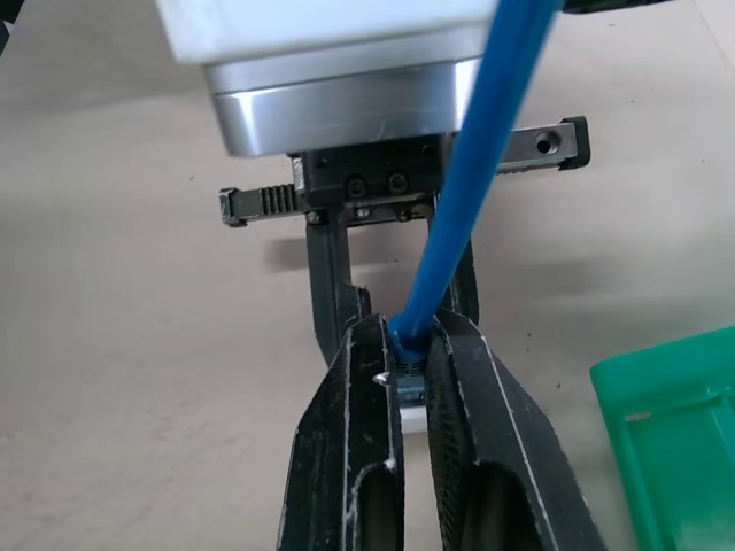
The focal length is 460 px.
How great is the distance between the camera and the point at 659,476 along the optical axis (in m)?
0.111

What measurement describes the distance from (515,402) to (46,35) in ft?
0.867

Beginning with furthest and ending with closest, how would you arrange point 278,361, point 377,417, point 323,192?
1. point 278,361
2. point 323,192
3. point 377,417

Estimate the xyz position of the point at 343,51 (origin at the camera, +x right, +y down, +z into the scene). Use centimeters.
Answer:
(-0.3, -3.5, 7.0)

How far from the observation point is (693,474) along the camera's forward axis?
10.8 cm

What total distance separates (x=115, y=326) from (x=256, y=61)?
123mm

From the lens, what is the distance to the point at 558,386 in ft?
0.464

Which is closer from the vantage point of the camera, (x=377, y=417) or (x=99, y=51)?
(x=377, y=417)

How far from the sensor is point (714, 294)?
15.2cm

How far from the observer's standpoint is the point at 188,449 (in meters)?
0.142

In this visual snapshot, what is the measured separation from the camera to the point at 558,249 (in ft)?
0.524

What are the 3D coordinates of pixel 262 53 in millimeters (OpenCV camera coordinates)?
(-15, -34, 69)

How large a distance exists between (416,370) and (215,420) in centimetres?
8.2

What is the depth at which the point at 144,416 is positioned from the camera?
0.146 meters

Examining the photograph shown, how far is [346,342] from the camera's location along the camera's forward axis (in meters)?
0.078

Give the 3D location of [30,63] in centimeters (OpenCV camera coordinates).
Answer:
(-15.3, -9.8, 20.8)

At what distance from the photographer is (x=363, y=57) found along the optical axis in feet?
0.233

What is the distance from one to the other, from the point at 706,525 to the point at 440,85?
0.382 feet

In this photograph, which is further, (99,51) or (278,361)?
(99,51)

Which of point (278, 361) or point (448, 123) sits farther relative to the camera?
point (278, 361)

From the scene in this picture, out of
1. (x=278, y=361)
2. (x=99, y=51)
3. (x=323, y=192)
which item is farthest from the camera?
(x=99, y=51)

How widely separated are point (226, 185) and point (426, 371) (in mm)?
123

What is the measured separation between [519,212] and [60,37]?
22.5cm
